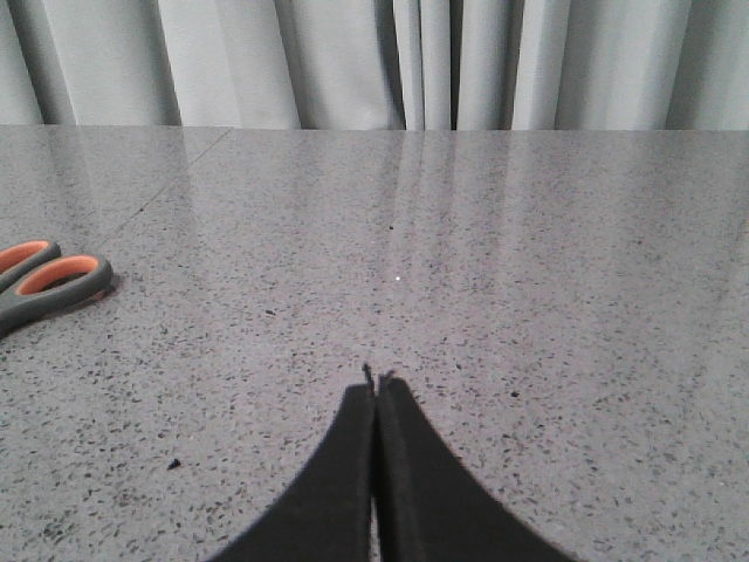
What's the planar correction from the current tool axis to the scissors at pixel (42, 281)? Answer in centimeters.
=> To line the gripper up with the scissors at pixel (42, 281) in its own frame, it should move 17.5 centimeters to the left and 4.3 centimeters down.
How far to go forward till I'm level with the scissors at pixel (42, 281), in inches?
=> Only counting the approach direction, the scissors at pixel (42, 281) is forward of the fingertip plane by 7.4 inches.
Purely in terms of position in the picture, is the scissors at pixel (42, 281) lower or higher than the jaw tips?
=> In the picture, the scissors at pixel (42, 281) appears higher than the jaw tips.
